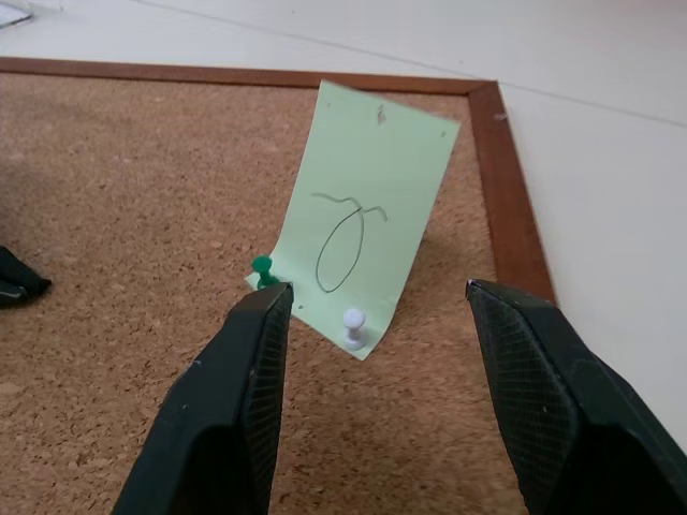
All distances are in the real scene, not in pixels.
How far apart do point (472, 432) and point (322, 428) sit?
40 millimetres

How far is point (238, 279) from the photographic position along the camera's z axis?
0.482 feet

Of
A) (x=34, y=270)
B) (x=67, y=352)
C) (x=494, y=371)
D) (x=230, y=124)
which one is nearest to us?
(x=494, y=371)

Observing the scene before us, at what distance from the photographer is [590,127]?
0.232 m

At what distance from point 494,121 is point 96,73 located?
0.238 metres

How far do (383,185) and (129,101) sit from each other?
0.587 ft

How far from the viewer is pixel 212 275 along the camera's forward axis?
5.83 inches

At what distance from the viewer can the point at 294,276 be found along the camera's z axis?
0.148m

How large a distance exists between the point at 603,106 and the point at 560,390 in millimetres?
249

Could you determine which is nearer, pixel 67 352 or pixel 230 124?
pixel 67 352

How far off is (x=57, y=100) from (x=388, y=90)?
18.9cm

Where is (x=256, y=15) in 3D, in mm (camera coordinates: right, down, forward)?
(-69, -207, 358)

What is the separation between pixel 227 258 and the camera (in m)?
0.154

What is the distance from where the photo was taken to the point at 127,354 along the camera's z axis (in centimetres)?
12.7

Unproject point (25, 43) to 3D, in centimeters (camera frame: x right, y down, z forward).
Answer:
(-24.8, -16.9, 33.0)

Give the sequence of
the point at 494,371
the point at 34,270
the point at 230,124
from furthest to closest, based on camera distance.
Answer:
the point at 230,124 → the point at 34,270 → the point at 494,371

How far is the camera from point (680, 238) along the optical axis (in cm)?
17.3

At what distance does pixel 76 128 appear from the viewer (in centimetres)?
21.6

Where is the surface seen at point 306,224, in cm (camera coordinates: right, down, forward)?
(-1.1, -1.1, 15.0)

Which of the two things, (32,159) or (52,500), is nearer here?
(52,500)

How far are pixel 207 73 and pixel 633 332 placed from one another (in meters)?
0.254

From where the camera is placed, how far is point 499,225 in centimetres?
16.1

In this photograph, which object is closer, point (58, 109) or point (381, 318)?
point (381, 318)
